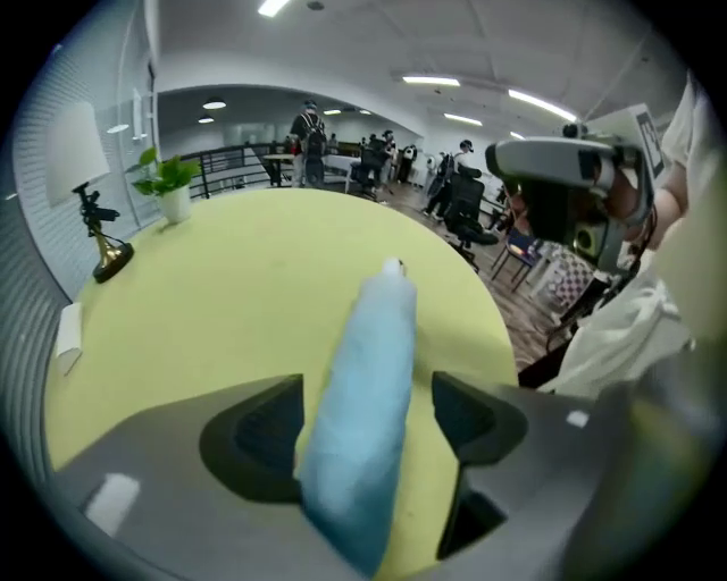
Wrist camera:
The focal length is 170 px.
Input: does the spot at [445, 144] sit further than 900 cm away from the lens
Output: No
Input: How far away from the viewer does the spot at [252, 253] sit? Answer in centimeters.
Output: 27.2
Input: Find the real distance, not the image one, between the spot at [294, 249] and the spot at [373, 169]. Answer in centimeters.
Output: 320.9
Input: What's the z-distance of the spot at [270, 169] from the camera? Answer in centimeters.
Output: 281.7
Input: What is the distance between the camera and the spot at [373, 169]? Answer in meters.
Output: 2.709
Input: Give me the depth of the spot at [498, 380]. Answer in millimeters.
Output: 167
